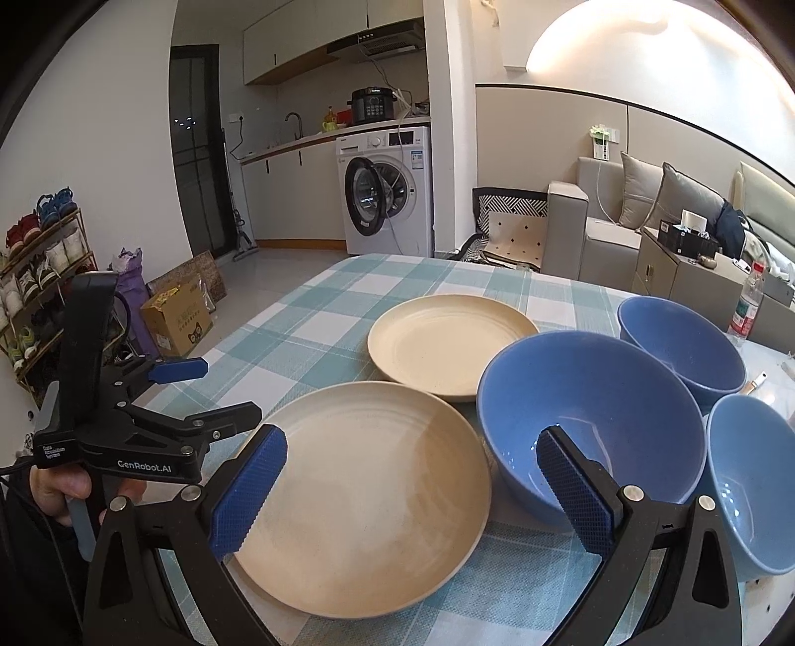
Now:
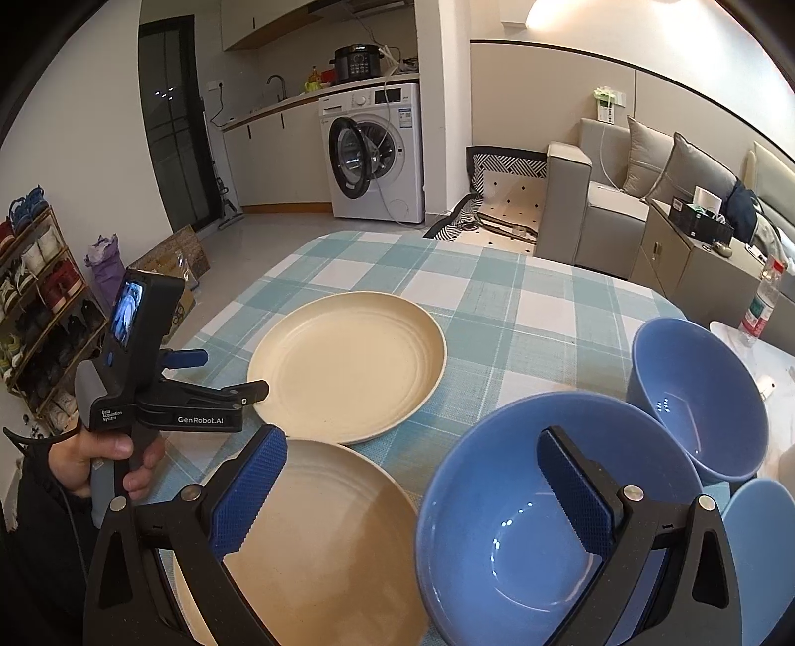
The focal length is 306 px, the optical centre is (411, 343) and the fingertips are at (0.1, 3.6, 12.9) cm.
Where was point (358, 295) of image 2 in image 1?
[392, 301]
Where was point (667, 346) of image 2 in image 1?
[651, 317]
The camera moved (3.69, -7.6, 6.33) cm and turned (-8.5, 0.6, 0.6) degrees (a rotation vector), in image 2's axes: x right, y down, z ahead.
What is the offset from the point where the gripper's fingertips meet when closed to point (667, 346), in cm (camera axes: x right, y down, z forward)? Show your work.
Match in image 1: (651, 317)
Lens distortion: too large to triangulate
Depth by eye ≈ 21.4 cm
Right of the camera ≈ 24.4 cm
Down from the camera ≈ 0.2 cm
From the fingertips = (right, down, depth) - fingertips = (24.4, 0.2, 21.4) - (0.1, 3.6, 12.9) = (24.3, -3.4, 8.5) cm
Between the fingers? no
